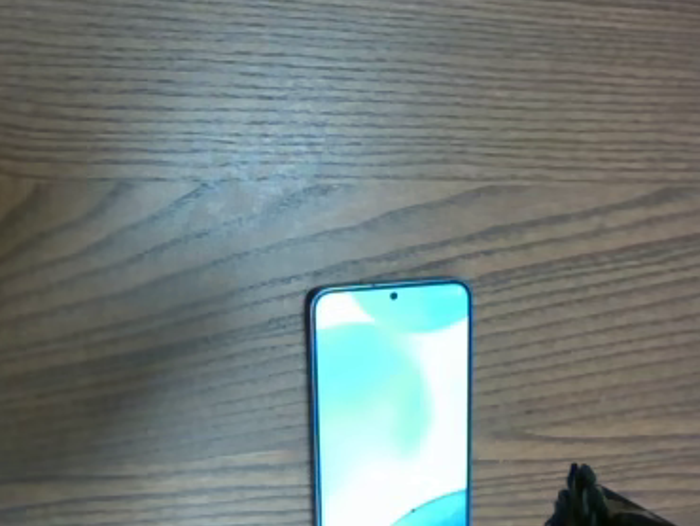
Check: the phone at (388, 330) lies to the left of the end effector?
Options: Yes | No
No
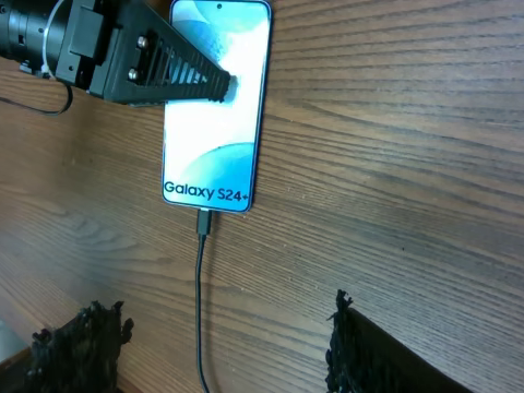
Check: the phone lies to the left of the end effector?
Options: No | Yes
Yes
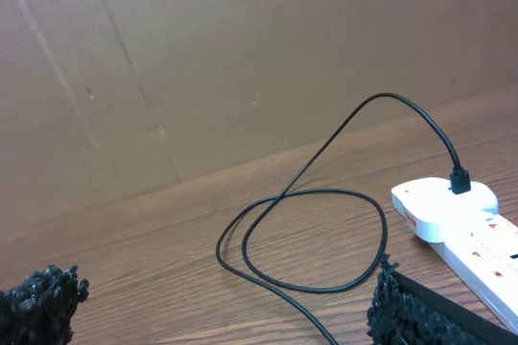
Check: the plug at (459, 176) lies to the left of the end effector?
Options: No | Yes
No
